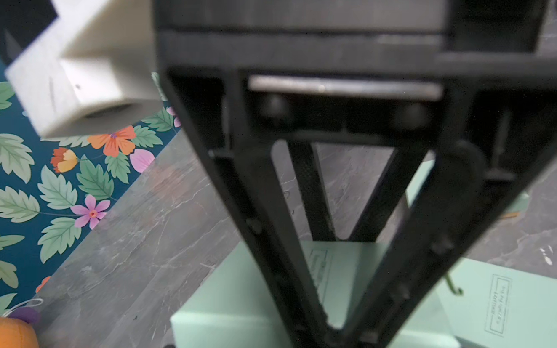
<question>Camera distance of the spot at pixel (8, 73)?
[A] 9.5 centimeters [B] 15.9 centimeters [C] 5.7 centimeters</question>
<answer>A</answer>
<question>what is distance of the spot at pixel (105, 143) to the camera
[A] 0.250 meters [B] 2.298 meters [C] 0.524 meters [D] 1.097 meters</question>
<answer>C</answer>
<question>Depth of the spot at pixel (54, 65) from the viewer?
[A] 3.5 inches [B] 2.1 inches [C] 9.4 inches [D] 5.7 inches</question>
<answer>A</answer>
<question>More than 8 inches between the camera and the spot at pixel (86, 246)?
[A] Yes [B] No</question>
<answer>A</answer>
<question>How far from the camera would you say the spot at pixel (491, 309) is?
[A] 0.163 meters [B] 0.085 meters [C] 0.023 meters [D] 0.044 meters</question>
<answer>A</answer>
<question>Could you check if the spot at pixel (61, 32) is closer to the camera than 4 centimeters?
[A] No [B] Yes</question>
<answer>A</answer>
